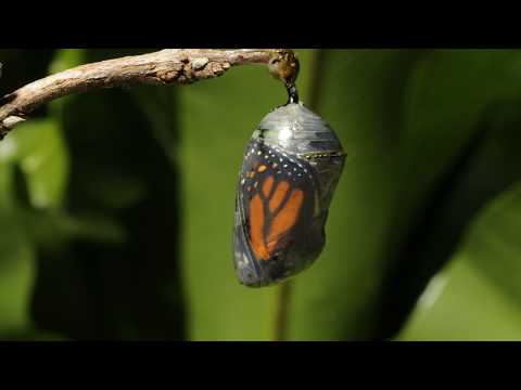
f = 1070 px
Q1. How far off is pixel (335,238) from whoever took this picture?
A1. It's roughly 8.0 inches from the lens.

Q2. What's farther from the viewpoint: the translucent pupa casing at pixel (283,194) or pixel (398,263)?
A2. My answer is pixel (398,263).

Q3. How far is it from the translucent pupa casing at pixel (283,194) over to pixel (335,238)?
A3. About 2.1 inches.

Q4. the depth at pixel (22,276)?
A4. Approximately 8.5 inches.

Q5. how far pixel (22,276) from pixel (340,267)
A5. ~2.5 inches

